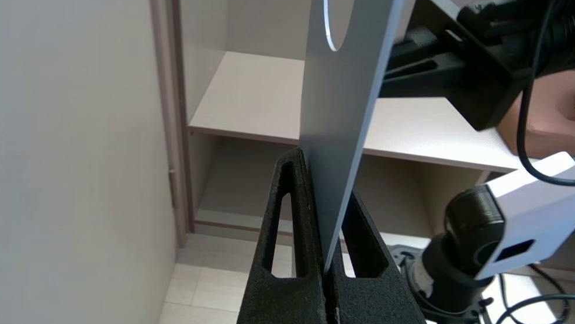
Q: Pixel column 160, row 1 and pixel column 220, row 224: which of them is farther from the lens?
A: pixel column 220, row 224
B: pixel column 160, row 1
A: A
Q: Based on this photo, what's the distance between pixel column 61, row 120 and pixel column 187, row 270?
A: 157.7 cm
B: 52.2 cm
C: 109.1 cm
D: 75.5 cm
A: D
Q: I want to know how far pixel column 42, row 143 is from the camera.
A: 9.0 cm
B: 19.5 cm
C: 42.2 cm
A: C
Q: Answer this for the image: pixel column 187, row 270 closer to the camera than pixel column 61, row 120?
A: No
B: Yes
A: A
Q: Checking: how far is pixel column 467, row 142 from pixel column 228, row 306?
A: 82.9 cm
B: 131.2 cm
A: A
